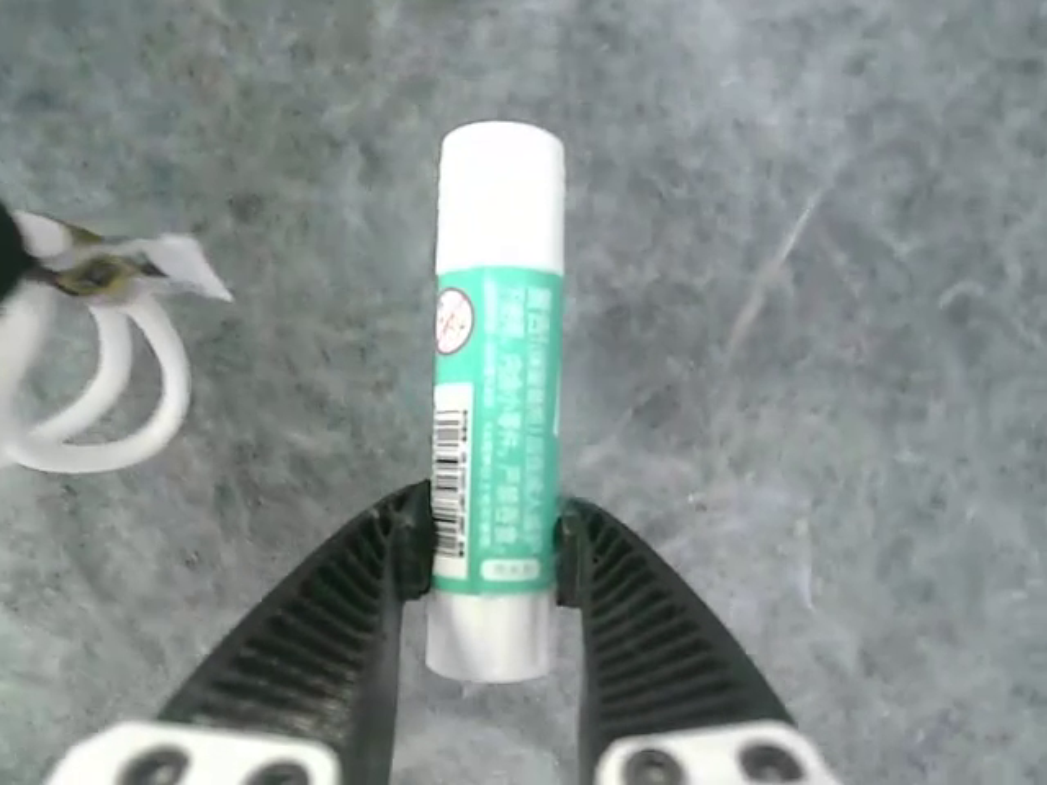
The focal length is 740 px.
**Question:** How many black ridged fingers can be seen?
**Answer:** Two

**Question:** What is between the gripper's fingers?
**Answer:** A green and white glue stick

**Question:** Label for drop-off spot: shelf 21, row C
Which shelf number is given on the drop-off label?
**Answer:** The label gives shelf 21.

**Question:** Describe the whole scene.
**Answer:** A gripper with two black ridged fingers is around a green and white glue stick with a barcode and printed text on its label. Behind it is a mottled grey surface with some pale scratches. At the left edge there is a looped white cable with a tag-like piece near it.

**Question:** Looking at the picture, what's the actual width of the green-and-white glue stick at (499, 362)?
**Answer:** About 2.2 cm

